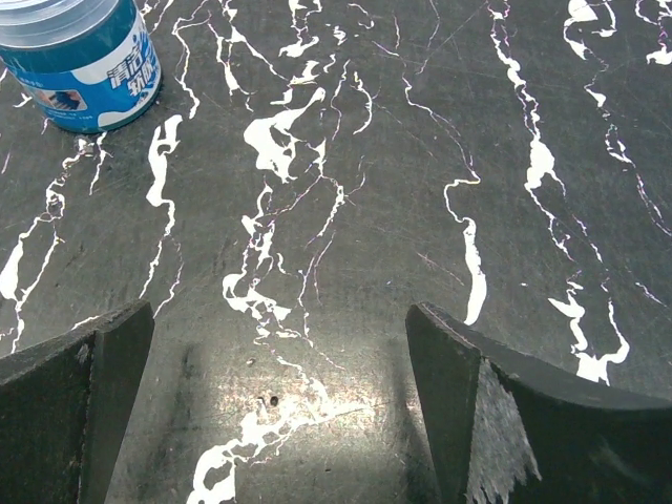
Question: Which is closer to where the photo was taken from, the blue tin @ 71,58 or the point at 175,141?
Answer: blue tin @ 71,58

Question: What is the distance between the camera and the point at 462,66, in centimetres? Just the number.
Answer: 24.4

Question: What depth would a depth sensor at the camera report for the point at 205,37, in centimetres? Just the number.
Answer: 24.9

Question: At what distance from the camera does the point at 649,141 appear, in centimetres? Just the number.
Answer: 22.7

